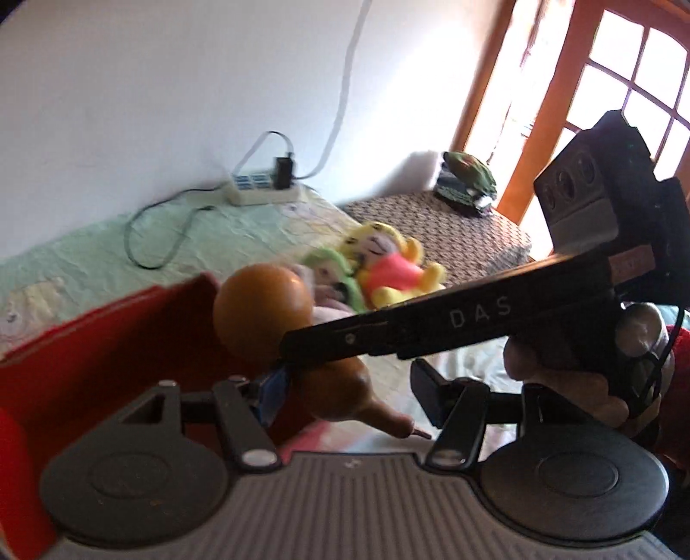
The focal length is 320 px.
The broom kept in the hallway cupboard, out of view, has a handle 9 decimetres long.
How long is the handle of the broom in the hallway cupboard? 9 decimetres
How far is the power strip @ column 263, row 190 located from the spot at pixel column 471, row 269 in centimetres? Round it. Around 65 centimeters.
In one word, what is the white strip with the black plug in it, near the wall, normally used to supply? Electricity
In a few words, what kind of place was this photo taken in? Indoors, in a room
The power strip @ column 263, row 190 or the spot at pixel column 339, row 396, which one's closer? The nearer one is the spot at pixel column 339, row 396.
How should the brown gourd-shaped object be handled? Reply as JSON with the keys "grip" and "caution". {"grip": "hold it gently around its rounded body", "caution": "avoid squeezing hard or bending the thin stem"}
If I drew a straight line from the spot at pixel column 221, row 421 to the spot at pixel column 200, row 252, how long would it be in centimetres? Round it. About 51 centimeters.
